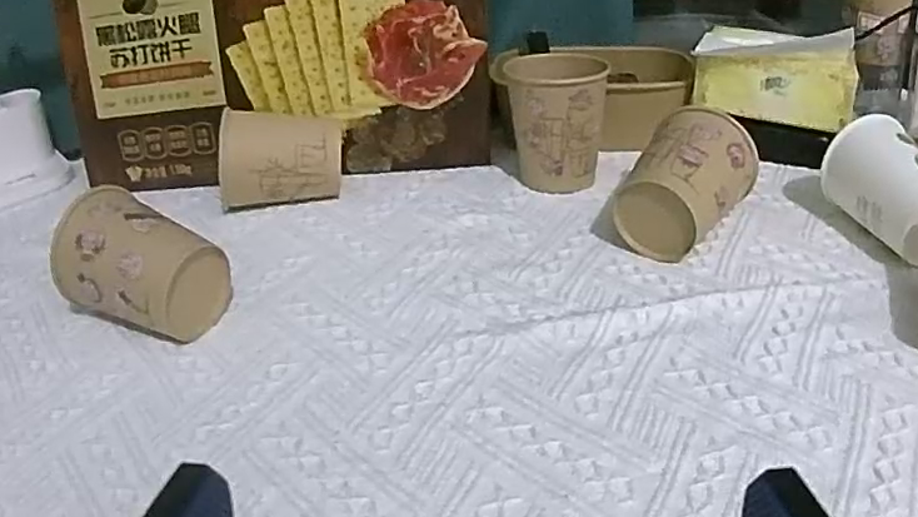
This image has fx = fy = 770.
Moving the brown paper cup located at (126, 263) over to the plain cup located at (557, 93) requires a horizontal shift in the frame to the right.
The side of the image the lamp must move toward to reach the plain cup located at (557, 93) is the right.
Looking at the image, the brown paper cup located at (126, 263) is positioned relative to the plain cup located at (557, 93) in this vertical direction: down.
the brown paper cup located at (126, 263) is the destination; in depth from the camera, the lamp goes closer
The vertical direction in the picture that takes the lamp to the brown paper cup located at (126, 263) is down.
